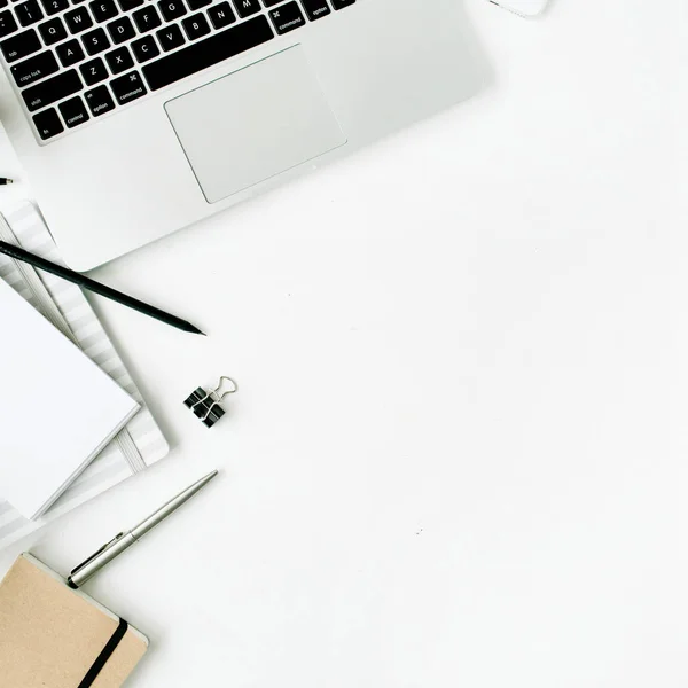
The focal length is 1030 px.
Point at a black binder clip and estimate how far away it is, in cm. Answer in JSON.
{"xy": [211, 401], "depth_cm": 72.9}
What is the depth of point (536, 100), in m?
0.747
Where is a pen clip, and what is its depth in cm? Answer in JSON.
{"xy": [98, 553], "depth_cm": 71.9}
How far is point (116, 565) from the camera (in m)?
0.729
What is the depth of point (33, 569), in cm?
71.4
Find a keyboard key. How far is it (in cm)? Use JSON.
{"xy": [208, 52], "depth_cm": 69.8}
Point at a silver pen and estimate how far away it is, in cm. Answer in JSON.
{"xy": [132, 536], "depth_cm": 72.0}
